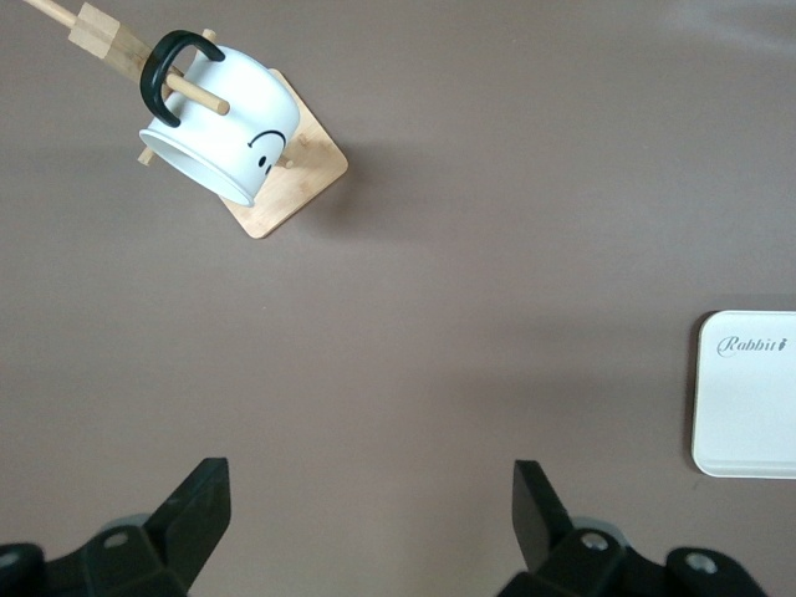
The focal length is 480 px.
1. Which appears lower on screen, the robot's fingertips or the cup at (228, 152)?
the robot's fingertips
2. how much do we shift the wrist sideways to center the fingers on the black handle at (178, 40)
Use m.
0.134 m left
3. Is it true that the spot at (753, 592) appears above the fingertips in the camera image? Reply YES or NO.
NO
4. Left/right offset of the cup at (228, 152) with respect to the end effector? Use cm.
11.4 cm left
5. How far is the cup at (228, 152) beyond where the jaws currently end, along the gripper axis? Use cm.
~19.2 cm
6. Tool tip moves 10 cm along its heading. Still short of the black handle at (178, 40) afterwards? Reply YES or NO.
YES
